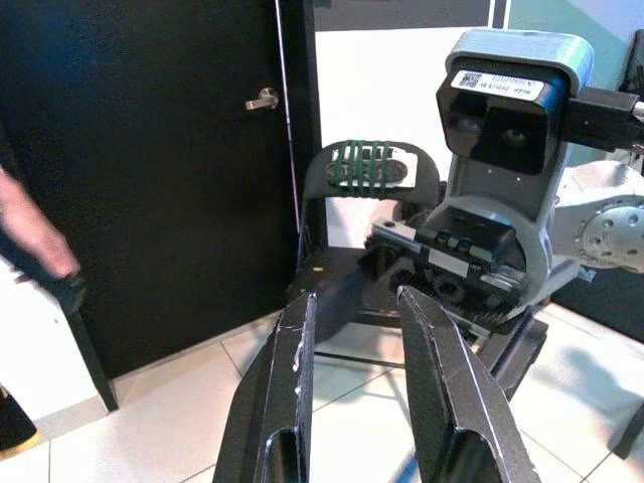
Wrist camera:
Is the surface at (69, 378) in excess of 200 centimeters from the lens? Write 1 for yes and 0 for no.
0
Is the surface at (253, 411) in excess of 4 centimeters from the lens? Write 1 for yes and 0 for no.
1
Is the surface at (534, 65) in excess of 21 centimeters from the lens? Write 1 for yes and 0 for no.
0
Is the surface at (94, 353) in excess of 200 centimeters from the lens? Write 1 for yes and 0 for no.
0
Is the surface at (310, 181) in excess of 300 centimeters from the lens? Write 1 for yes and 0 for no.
0
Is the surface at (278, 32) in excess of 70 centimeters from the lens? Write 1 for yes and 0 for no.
1
